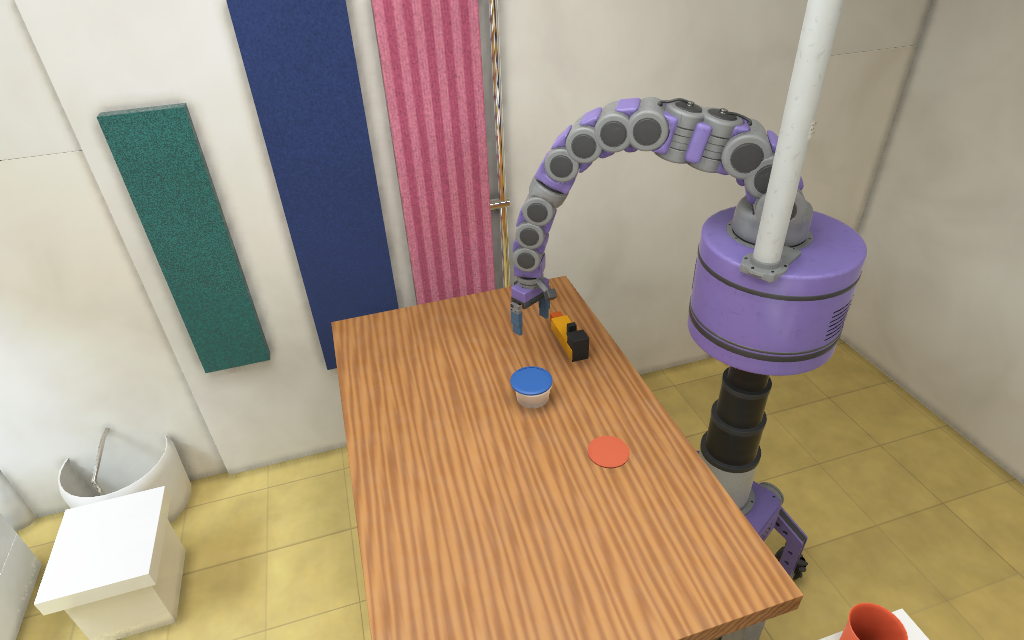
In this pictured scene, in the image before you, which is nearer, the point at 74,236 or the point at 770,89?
the point at 74,236

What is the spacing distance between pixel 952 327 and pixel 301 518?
2.67 metres

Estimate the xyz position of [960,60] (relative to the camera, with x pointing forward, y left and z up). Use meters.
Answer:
(2.237, -1.625, 0.940)

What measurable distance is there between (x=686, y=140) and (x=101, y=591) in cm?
200.5

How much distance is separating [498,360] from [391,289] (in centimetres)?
62.4

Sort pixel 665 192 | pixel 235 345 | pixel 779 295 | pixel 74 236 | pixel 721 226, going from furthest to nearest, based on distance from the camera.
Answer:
pixel 665 192 → pixel 235 345 → pixel 74 236 → pixel 721 226 → pixel 779 295

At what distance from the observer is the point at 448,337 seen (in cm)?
187.9

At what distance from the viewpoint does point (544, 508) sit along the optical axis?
4.459 ft

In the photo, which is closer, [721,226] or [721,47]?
[721,226]

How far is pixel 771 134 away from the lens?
1.27 m

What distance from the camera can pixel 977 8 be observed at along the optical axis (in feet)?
7.04

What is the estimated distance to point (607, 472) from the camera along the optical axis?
143.4 centimetres

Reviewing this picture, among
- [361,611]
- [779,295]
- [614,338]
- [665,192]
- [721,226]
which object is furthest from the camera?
[614,338]

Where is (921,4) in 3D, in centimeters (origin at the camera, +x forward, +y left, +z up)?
(228.9, -151.8, 116.9)

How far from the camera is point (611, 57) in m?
2.02

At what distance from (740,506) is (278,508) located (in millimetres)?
1668

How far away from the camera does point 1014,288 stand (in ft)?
7.28

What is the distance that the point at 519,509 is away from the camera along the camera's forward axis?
1359mm

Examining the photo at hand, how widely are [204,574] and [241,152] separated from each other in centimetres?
144.1

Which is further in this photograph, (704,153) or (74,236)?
(74,236)

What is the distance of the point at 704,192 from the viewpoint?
2.44 metres

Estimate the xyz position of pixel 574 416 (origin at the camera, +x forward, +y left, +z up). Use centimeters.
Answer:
(158.6, -16.1, -24.8)

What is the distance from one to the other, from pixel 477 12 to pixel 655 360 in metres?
1.73
